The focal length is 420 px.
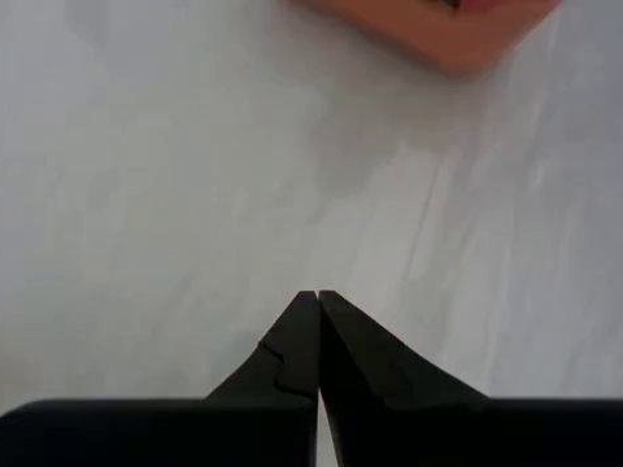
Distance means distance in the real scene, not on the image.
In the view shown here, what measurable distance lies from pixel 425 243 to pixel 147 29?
0.178 m

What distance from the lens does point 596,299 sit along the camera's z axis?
0.204 meters

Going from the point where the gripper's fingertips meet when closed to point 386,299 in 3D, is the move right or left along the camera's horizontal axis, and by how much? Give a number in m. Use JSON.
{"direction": "right", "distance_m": 0.032}

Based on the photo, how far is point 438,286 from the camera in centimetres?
19.4

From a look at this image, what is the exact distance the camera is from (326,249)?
191mm

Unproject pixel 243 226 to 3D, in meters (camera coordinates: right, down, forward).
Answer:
(-0.031, -0.003, 0.188)

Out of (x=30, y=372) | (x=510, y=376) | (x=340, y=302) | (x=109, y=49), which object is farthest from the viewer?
(x=109, y=49)

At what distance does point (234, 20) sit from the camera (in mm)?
223

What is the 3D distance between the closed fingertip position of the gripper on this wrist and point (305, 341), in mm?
35

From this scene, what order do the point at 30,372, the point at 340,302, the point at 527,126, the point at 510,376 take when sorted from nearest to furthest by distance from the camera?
the point at 340,302, the point at 30,372, the point at 510,376, the point at 527,126

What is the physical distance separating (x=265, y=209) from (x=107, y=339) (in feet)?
0.286

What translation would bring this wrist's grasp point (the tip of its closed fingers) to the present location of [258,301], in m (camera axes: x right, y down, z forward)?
(-0.023, 0.009, 0.069)

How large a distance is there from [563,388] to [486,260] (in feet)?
0.204

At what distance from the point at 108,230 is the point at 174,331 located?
2.12 inches

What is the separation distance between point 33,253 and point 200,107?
10.2 cm

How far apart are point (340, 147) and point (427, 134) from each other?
0.151 ft

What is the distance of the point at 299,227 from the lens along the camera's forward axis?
0.630 feet

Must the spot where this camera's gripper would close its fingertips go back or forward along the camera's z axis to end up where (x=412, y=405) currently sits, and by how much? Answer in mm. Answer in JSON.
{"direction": "back", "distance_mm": 56}

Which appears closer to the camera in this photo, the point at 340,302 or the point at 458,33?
the point at 340,302

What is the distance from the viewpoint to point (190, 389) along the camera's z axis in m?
0.164

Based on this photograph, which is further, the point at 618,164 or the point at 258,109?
the point at 618,164

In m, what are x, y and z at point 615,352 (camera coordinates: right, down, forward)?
(0.135, 0.053, 0.197)

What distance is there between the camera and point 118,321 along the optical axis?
0.167 meters

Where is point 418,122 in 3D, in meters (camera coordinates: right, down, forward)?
(0.054, -0.057, 0.220)

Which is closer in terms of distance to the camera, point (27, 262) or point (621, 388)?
point (27, 262)

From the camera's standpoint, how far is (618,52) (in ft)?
0.836

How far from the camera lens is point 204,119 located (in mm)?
202
